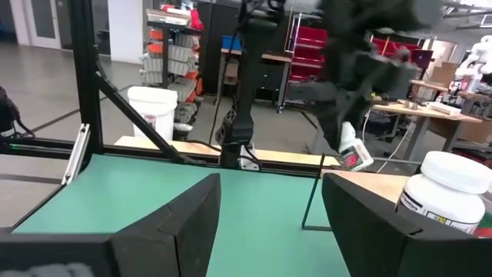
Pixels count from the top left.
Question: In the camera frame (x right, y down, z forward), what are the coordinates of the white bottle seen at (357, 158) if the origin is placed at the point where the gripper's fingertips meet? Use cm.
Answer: 15.0, 0.8, 24.9

